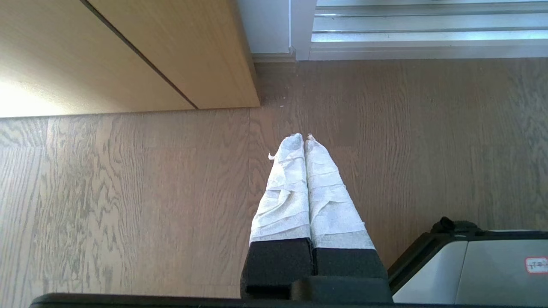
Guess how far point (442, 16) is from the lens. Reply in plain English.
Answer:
Point (442, 16) lies at roughly 62.4 centimeters from the camera.
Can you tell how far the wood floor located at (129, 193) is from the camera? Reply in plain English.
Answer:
From the viewpoint of this photo, the wood floor located at (129, 193) is 65.3 centimeters away.
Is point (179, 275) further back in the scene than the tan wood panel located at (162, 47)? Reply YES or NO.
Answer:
YES.
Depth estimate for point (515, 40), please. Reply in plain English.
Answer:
The camera sees point (515, 40) at a depth of 62.2 centimeters.
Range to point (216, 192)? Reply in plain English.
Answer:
From where the picture was taken, point (216, 192) is about 65.0 centimeters away.
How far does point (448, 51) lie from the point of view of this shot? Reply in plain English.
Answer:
The distance from the camera to point (448, 51) comes out to 65.3 centimeters.
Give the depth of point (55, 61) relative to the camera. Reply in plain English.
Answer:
Point (55, 61) lies at roughly 41.7 centimeters from the camera.
